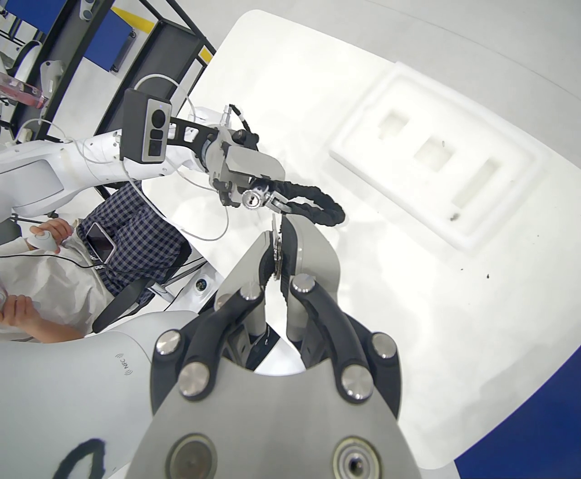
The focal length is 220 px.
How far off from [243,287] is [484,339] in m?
0.494

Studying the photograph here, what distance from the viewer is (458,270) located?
1.235 feet

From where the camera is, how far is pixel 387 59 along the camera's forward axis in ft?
3.210

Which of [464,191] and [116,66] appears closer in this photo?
[464,191]

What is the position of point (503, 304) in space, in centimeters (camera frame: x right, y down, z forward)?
(38.8, 12.8, 34.9)

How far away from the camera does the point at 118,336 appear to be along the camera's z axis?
36.9 centimetres

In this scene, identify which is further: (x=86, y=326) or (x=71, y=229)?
(x=71, y=229)

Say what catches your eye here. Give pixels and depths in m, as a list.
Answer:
- key (276, 254): 0.117 m

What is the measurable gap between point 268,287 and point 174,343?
439 millimetres

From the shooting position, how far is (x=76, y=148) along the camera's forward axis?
1.094 feet

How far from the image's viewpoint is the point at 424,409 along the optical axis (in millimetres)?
381

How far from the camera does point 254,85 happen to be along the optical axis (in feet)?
1.736

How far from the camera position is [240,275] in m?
0.097

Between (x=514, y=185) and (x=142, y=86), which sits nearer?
(x=514, y=185)

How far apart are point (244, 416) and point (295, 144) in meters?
0.503

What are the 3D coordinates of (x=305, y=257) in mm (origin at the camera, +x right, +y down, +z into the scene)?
(10, 12, 98)

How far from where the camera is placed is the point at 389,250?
1.368ft

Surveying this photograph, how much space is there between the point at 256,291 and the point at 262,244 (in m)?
0.035
